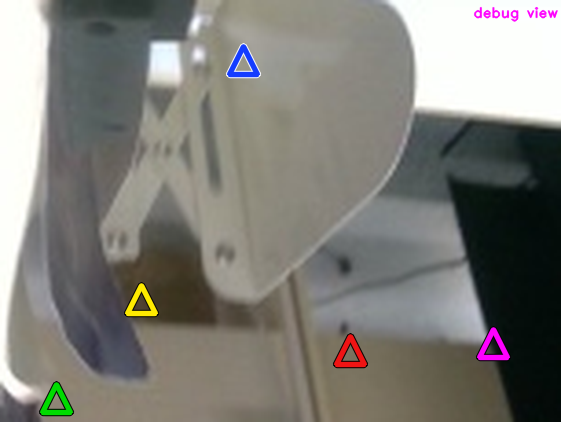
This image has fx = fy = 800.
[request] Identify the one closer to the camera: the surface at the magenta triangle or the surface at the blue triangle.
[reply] the surface at the blue triangle
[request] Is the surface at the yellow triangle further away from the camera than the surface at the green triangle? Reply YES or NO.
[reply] YES
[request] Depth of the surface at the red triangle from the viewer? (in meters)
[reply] about 1.82 m
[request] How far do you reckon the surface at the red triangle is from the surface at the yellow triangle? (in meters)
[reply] about 0.52 m
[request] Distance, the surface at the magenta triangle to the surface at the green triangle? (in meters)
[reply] about 0.79 m
